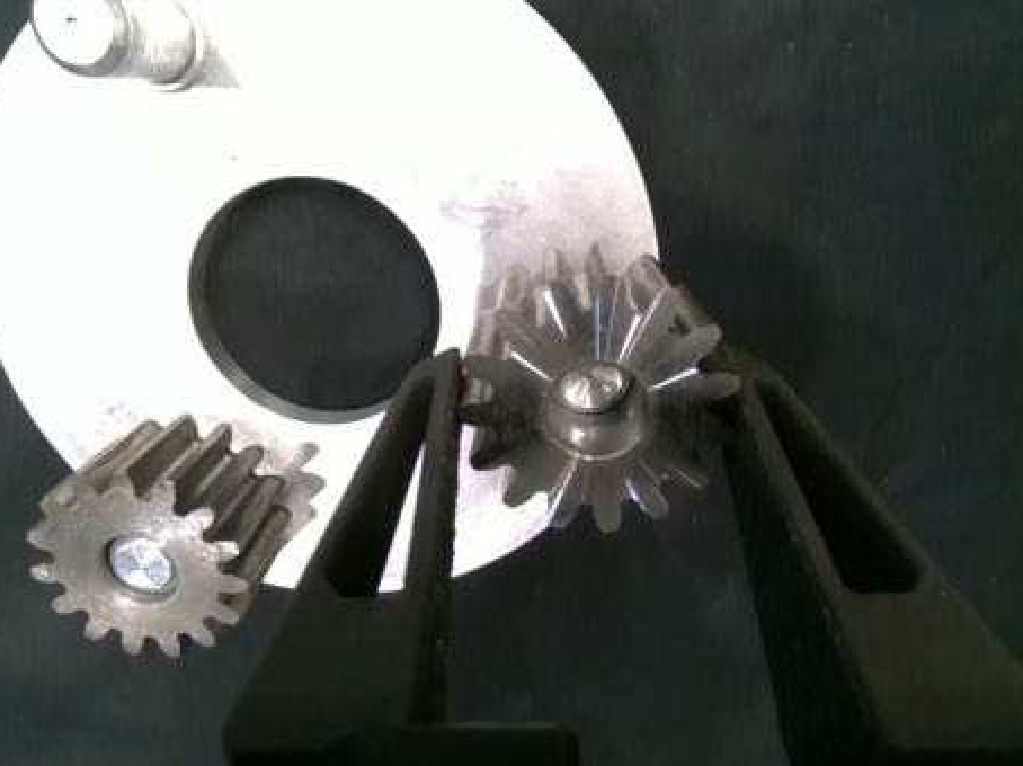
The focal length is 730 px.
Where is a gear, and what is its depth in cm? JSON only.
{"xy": [165, 528], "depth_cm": 13.2}
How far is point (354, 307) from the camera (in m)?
0.153
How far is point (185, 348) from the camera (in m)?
0.152
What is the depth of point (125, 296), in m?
0.149
